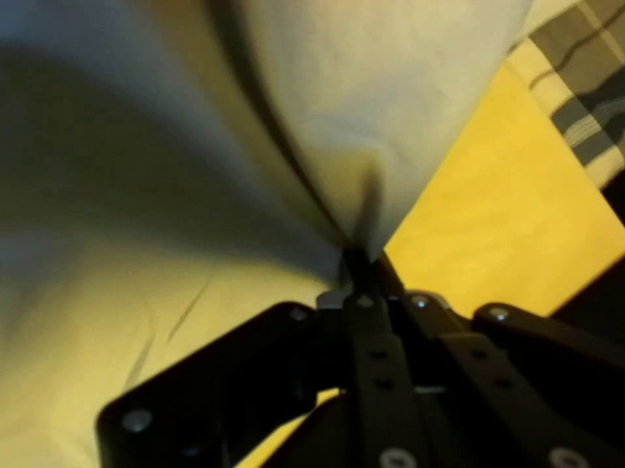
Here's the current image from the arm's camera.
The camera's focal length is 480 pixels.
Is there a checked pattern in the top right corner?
Yes, there is a checked pattern in the top right corner.
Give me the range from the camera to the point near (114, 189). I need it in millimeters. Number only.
184
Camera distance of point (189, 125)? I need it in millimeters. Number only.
173
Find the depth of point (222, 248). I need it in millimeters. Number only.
201
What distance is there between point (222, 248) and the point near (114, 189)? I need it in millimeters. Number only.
50
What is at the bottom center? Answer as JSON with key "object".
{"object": "black robot gripper"}
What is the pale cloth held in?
The gripper's jaws
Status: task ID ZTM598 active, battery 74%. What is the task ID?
The task ID is ZTM598.
